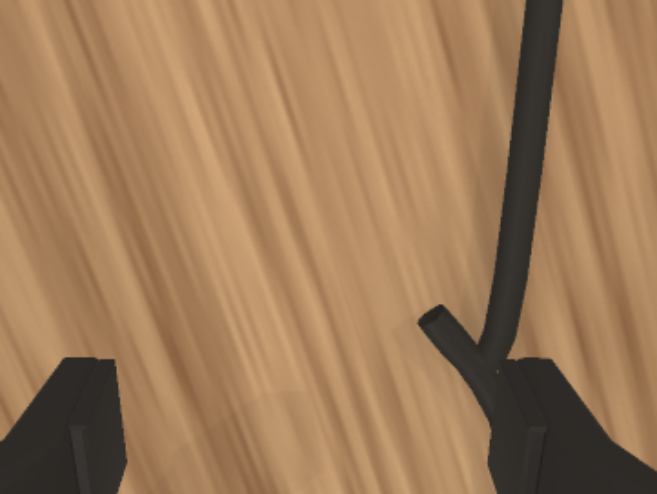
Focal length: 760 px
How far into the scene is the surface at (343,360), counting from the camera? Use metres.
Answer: In camera coordinates, the surface at (343,360) has a depth of 0.140m.
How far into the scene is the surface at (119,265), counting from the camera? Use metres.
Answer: In camera coordinates, the surface at (119,265) has a depth of 0.135m.
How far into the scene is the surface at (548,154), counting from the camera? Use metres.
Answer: In camera coordinates, the surface at (548,154) has a depth of 0.131m.
